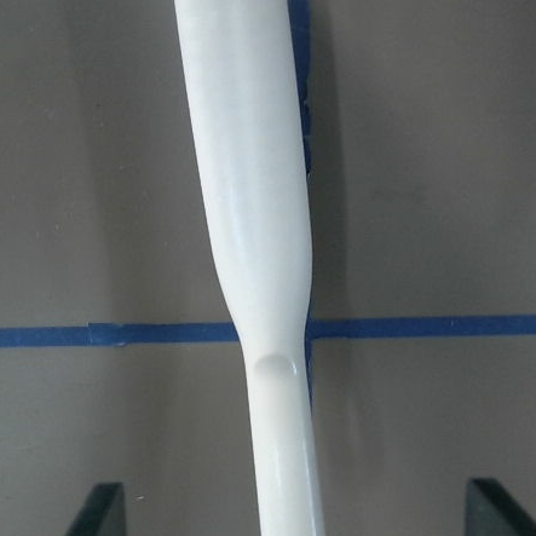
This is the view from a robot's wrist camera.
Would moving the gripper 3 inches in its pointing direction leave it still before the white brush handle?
No
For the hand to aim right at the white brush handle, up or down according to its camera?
Up
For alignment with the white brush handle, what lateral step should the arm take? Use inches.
0.7 inches to the left
